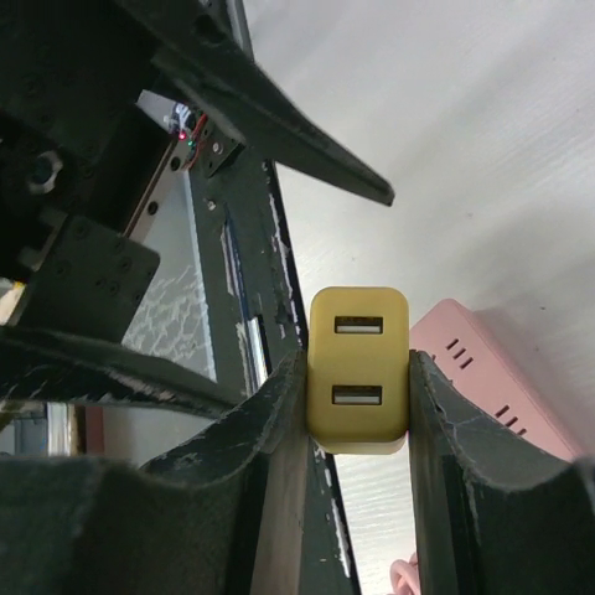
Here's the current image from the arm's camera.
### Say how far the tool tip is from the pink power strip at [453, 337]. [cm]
12.6cm

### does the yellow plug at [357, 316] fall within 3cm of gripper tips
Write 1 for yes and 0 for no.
1

